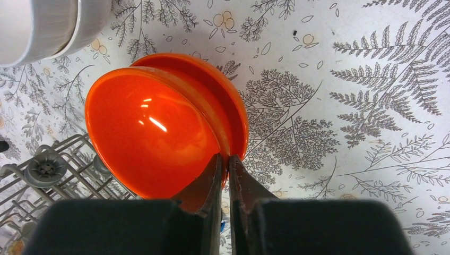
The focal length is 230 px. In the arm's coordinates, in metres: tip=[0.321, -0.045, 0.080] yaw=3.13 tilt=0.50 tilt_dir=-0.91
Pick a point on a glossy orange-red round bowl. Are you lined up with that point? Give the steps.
Glossy orange-red round bowl: pixel (166, 114)
Where the gripper would land: (253, 113)
Error right in the image ≈ -0.057 m
Error up in the image ≈ 0.013 m
Image right, in the arm's axes = (cos(yaw), sin(yaw)) = (cos(3.13), sin(3.13)) = (-1.000, 0.012)
Image up, in the arm's axes = (-sin(yaw), cos(yaw)) = (-0.012, -1.000)
Move = error right × image right + error up × image up = -0.057 × (-1.000, 0.012) + 0.013 × (-0.012, -1.000) = (0.057, -0.014) m
New position = tip + move = (0.321, -0.045) + (0.057, -0.014) = (0.378, -0.059) m
Length of the move = √(0.057² + (-0.014)²) = 0.059 m
Lined up (within 0.02 m)? 0.059 ≥ 0.02, so no
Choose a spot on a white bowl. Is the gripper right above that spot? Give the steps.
White bowl: pixel (38, 21)
Where the gripper would land: (253, 113)
Error right in the image ≈ -0.106 m
Error up in the image ≈ 0.081 m
Image right, in the arm's axes = (cos(yaw), sin(yaw)) = (cos(3.13), sin(3.13)) = (-1.000, 0.012)
Image up, in the arm's axes = (-sin(yaw), cos(yaw)) = (-0.012, -1.000)
Move = error right × image right + error up × image up = -0.106 × (-1.000, 0.012) + 0.081 × (-0.012, -1.000) = (0.105, -0.082) m
New position = tip + move = (0.321, -0.045) + (0.105, -0.082) = (0.426, -0.127) m
Length of the move = √(0.105² + (-0.082)²) = 0.133 m
Lined up (within 0.02 m)? 0.133 ≥ 0.02, so no
